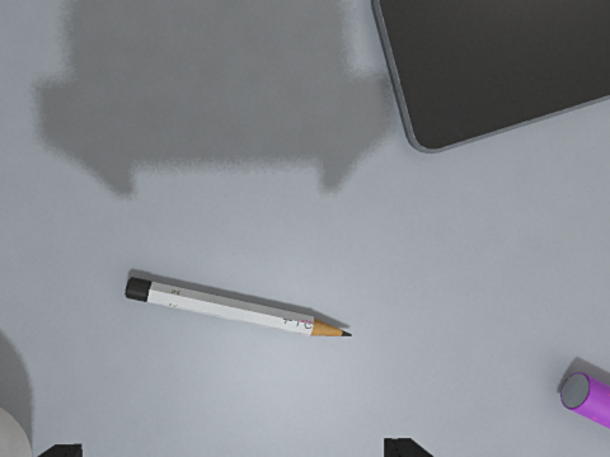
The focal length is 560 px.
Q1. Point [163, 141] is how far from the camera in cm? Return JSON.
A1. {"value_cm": 24.0}

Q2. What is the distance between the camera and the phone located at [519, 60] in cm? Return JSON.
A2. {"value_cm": 23.8}

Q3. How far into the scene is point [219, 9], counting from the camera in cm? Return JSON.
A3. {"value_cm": 23.2}

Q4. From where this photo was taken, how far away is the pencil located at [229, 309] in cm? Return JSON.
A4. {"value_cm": 24.6}

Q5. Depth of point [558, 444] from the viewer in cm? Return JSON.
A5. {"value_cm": 28.1}

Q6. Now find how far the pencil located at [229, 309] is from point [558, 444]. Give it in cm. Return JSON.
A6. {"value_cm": 17.6}

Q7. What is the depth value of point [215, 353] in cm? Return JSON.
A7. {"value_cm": 25.9}

